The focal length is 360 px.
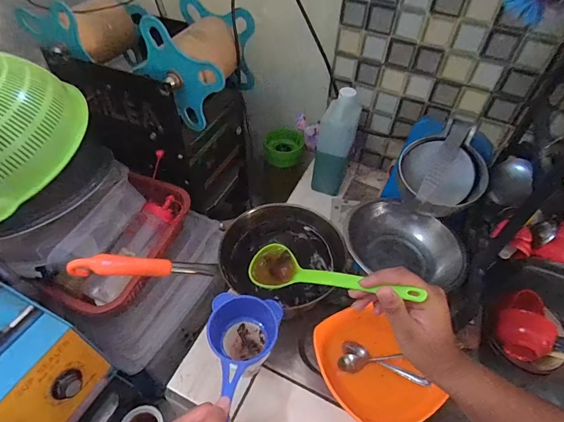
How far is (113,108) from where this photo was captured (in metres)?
0.632

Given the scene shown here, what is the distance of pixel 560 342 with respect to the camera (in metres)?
0.653

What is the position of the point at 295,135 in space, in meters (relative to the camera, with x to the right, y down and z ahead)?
(0.032, -0.175, 0.830)

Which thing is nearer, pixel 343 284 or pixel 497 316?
pixel 343 284

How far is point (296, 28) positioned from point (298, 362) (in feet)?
2.115

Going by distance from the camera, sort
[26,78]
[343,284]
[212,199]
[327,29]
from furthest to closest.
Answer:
[212,199], [327,29], [26,78], [343,284]

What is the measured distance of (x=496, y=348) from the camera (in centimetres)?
64.3

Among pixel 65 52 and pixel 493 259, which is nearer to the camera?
pixel 493 259

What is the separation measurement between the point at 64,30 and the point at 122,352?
0.537 meters

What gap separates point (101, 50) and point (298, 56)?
1.276ft

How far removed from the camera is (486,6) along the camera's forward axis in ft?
1.771

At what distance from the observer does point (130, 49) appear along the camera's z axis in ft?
2.401

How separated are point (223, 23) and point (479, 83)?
44.9cm

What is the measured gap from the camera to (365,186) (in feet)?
2.644

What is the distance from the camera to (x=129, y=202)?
2.012 feet

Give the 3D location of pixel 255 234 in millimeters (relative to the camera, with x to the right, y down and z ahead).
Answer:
(-44, 40, 601)

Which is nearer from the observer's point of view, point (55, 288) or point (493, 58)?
point (55, 288)

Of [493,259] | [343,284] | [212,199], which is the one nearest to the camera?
[343,284]

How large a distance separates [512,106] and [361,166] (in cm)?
31.5

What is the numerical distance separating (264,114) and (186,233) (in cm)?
37.6

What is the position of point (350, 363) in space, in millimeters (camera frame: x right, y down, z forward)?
(101, 226, 525)

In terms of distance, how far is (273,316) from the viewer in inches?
18.15

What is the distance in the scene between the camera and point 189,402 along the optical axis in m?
0.505
